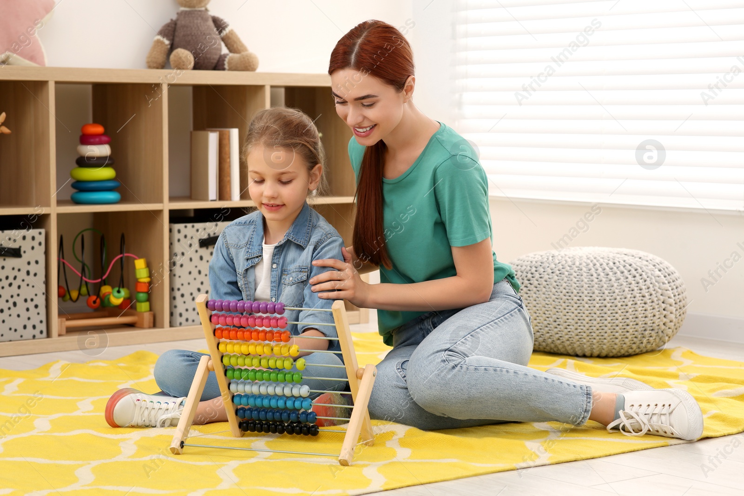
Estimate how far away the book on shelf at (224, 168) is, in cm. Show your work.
Endpoints: (223, 128), (224, 200)
Actual span ~ 26.2 cm
Apparent span = sqrt((224 - 223)**2 + (200 - 128)**2) = 72 px
Focal length ~ 1630 px
Distance = focal length * actual span / apparent span = 1630 * 26.2 / 72 = 593.1 cm
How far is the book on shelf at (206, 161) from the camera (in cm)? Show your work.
Endpoints: (204, 130), (204, 200)
Actual span ~ 25.1 cm
Apparent span = 200 - 130 = 70 px
Distance = focal length * actual span / apparent span = 1630 * 25.1 / 70 = 584.5 cm
